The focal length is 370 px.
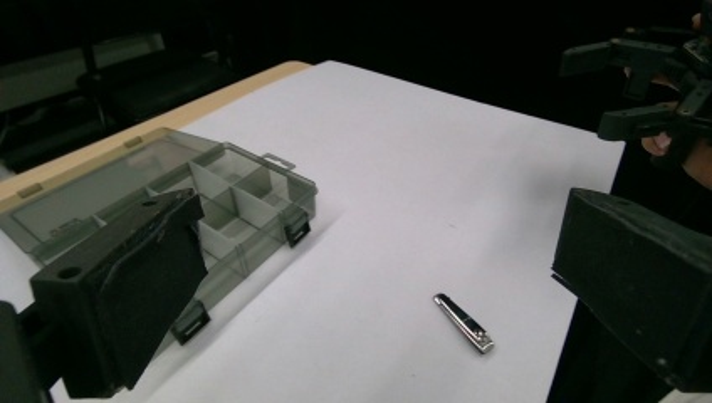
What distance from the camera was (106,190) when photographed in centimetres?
37.4

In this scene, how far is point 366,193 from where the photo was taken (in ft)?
1.315

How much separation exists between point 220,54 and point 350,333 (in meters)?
1.278

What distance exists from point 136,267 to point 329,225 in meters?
0.294

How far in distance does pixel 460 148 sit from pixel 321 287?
0.901 ft

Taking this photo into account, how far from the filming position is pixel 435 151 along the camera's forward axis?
0.468 metres

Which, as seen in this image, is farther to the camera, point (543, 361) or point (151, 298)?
point (543, 361)

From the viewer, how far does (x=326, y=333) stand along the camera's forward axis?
275mm

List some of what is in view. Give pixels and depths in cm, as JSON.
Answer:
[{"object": "clipper", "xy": [464, 323], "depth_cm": 27.6}]

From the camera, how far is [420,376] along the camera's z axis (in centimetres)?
25.3

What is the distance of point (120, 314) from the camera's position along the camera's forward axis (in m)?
0.063

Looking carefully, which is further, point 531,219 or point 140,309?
point 531,219

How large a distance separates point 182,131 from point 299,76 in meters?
0.237

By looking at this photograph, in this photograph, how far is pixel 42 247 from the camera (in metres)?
0.282

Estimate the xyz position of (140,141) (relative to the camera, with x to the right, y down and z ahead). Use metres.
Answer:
(-0.269, -0.075, 0.452)

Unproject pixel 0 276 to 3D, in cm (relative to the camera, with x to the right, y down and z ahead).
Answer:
(-30.2, 6.3, 30.8)

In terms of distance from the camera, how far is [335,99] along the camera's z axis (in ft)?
1.866

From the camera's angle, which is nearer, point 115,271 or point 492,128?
point 115,271
